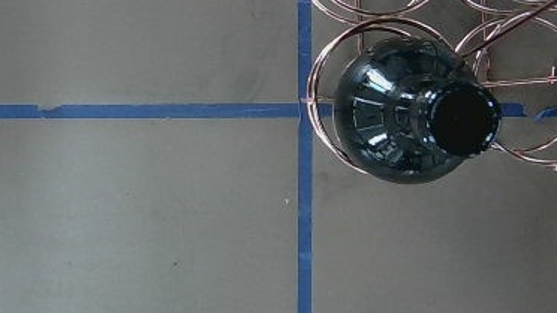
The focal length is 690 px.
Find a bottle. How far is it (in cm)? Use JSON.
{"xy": [415, 114], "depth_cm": 25.4}
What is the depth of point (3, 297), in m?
0.495
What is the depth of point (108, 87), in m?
0.491
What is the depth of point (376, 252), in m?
0.491
